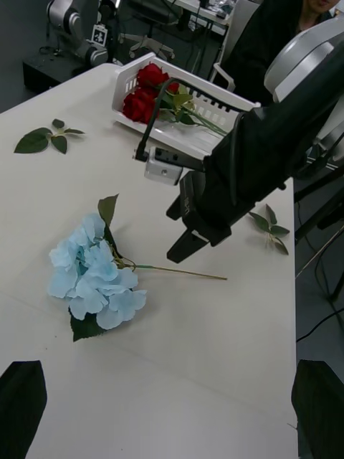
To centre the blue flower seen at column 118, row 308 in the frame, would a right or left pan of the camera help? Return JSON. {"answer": "left"}
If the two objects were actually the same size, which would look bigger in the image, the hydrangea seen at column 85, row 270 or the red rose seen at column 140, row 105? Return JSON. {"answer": "the hydrangea"}
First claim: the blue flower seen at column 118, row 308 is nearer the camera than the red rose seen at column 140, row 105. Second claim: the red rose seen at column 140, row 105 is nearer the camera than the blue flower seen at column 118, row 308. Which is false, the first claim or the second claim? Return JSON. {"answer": "the second claim"}
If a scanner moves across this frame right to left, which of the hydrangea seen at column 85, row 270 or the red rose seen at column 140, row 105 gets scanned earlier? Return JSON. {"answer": "the red rose"}
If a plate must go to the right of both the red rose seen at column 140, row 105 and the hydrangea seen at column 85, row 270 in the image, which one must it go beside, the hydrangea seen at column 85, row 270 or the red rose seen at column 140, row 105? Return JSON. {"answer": "the red rose"}
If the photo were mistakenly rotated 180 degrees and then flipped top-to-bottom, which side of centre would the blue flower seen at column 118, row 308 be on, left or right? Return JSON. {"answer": "right"}
